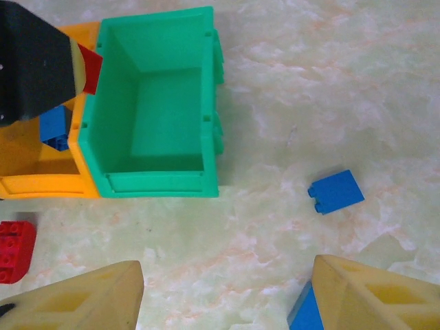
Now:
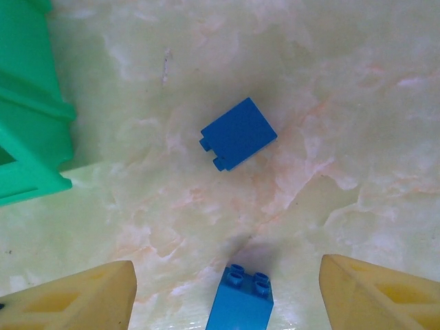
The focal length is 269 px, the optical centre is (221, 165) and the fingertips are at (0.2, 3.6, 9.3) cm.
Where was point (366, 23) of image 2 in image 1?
[435, 141]
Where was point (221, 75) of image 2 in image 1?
[328, 150]
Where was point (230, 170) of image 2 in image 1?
[324, 214]
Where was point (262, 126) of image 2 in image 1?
[355, 190]
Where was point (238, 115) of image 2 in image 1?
[340, 179]
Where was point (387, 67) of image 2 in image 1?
out of view
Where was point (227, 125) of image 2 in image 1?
[331, 184]
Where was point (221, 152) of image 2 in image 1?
[323, 200]
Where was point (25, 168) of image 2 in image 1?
[205, 177]
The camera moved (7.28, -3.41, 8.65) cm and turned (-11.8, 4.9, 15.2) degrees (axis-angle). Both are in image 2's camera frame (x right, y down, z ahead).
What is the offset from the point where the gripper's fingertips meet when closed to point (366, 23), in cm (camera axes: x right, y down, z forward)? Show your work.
Match in image 1: (435, 141)
Lens distortion: small, but the point shifts too little to triangulate reliably
Depth by eye ≈ 17.9 cm
Right of the camera ≈ 9.8 cm
Down from the camera ≈ -9.6 cm
From the fingertips = (right, down, depth) − fingertips = (9.8, -9.6, 17.9) − (0.2, 3.6, 9.3) = (9.6, -13.2, 8.6) cm
Between the fingers? no
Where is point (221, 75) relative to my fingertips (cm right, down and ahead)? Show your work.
Match in image 1: (328, 150)
Lens distortion: small
Without the rotation = (328, 150) rotated by (11.8, -4.9, -15.2) degrees = (291, 69)
Parallax in x = 291 − 221 = 70 px
Pixels from centre = 291 − 221 = 70 px
Depth = (focal length × move right − pixels from centre × move ahead) ÷ parallax = (269 × 7.28 − 70 × 8.65) ÷ 70 = (1958.32 − 605.5) ÷ 70 = 1352.82 ÷ 70 = 19.3 cm
Right of the camera = (x − centre x) × depth ÷ focal length = (221 − 221) × 19.3 ÷ 269 = 0.0 cm
Down from the camera = (y − centre y) × depth ÷ focal length = (75 − 165) × 19.3 ÷ 269 = -6.5 cm
From the fingertips = (right, down, depth) − fingertips = (0.0, -6.5, 19.3) − (0.2, 3.6, 9.3) = (-0.2, -10.1, 10.0) cm
Between the fingers? no
